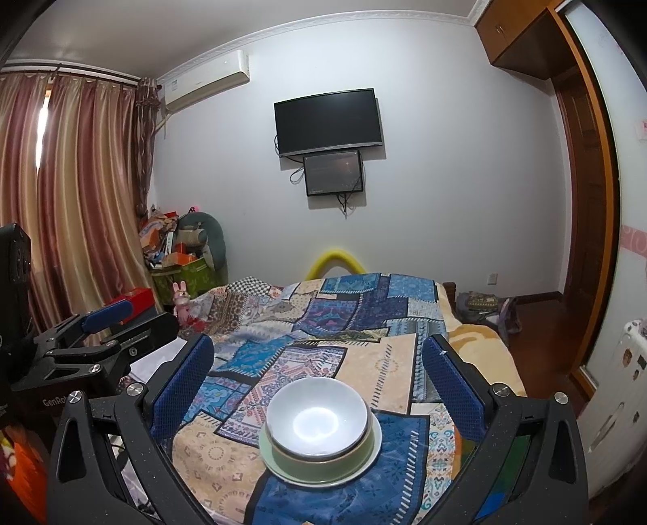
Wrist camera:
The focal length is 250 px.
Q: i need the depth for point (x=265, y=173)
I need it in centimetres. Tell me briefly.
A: The range from the camera to point (x=265, y=173) is 178 cm.
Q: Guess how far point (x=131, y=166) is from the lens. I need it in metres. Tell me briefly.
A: The estimated depth of point (x=131, y=166) from the camera is 1.67 m.
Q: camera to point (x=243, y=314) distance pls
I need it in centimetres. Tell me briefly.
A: Point (x=243, y=314) is at a depth of 119 cm.
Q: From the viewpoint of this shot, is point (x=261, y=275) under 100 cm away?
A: No
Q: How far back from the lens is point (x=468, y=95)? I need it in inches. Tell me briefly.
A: From the viewpoint of this photo, point (x=468, y=95) is 50 in away.
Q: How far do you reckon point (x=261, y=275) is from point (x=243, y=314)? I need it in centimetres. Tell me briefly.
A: The direct distance between point (x=261, y=275) and point (x=243, y=314) works out to 85 cm.
